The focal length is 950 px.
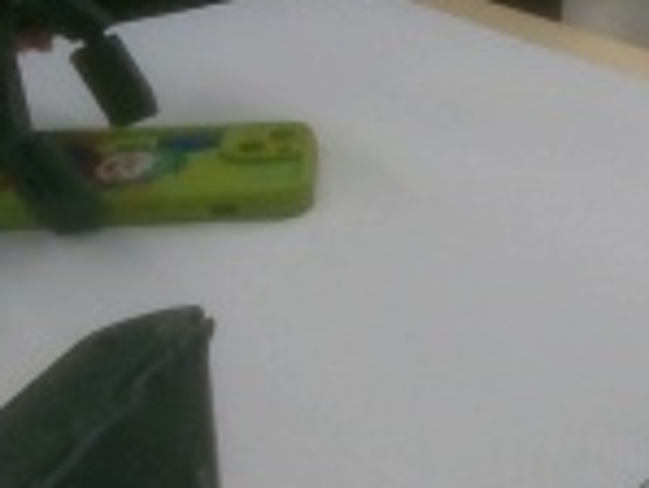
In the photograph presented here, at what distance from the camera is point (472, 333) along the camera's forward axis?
0.32 metres

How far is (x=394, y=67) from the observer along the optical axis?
21.73 inches

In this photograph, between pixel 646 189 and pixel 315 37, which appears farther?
pixel 315 37

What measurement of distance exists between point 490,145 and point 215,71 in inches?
6.97

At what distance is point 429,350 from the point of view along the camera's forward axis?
30.9 centimetres

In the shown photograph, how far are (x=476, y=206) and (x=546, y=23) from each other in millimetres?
341

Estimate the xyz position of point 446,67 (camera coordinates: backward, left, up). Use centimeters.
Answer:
(-54.9, -7.2, 10.2)

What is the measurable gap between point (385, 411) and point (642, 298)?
4.27 inches

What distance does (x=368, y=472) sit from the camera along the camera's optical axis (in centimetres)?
26.2

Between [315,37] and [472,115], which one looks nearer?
[472,115]

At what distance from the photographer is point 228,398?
29.8 centimetres

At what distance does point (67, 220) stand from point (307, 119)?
146 millimetres

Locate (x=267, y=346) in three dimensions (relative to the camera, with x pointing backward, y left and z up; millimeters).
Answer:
(-320, 17, -34)

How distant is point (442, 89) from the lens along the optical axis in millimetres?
518

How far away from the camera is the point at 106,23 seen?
0.43 meters

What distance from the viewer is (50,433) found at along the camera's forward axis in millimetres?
74

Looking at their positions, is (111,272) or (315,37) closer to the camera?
(111,272)

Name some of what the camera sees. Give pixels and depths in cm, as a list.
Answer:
- case (202, 176): 40.7 cm
